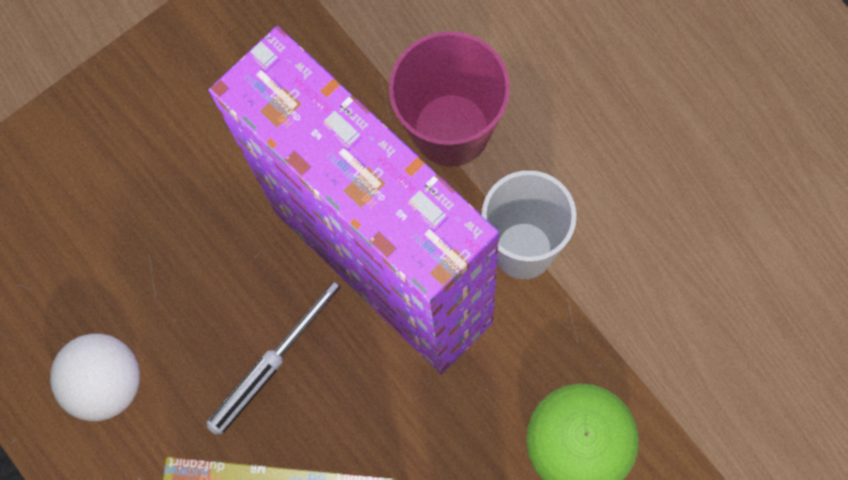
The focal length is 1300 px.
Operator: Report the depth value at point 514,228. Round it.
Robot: about 1.05 m
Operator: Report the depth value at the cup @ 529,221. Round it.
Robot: about 1.04 m
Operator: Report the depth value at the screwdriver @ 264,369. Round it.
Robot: about 1.02 m
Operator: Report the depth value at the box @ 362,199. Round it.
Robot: about 0.77 m
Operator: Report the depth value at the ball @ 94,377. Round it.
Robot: about 0.97 m
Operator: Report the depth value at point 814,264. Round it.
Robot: about 1.04 m
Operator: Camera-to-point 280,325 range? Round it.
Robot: about 1.04 m
